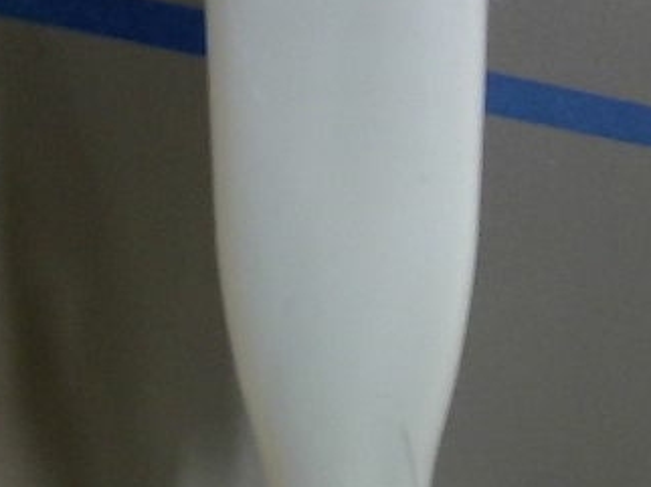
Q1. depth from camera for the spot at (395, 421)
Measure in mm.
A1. I'd say 126 millimetres.

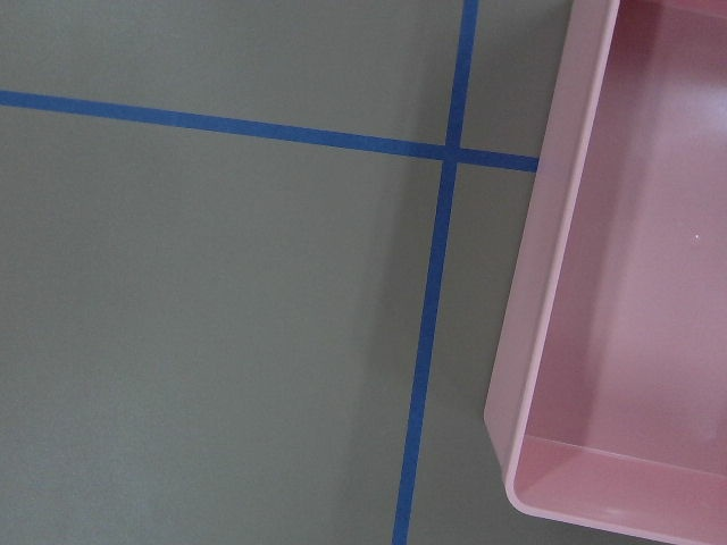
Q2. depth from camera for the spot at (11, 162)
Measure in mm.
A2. I'd say 358 millimetres.

